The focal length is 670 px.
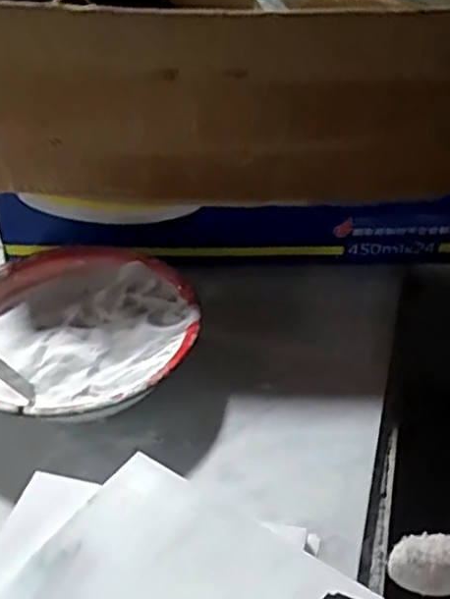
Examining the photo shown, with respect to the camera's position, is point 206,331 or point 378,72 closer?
point 378,72

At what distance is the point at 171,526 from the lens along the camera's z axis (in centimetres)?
32.4

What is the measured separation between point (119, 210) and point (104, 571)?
312mm

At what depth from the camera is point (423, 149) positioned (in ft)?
1.659

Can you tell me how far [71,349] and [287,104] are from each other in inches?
8.66

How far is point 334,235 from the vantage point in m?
0.560

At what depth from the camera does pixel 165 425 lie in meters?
0.448

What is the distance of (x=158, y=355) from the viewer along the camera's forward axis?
1.470ft

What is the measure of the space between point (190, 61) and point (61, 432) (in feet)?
0.831

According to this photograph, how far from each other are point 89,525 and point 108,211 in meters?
0.286

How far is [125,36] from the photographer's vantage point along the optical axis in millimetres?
456

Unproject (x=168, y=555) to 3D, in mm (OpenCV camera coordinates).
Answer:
(-28, 123, 313)

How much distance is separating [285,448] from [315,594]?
0.149m

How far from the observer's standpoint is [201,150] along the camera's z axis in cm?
50.5

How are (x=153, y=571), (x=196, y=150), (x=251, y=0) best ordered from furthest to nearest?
(x=251, y=0)
(x=196, y=150)
(x=153, y=571)

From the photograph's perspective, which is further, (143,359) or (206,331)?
(206,331)

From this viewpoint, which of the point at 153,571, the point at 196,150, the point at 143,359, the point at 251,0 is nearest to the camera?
the point at 153,571

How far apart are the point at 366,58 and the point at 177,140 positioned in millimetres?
139

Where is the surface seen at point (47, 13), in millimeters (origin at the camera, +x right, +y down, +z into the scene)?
(-107, -172, 457)

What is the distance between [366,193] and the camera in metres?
0.526

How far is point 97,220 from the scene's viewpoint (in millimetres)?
558

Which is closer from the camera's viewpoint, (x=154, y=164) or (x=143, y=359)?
(x=143, y=359)

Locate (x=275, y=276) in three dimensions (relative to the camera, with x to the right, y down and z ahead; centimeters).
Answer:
(4.2, -1.7, 56.0)
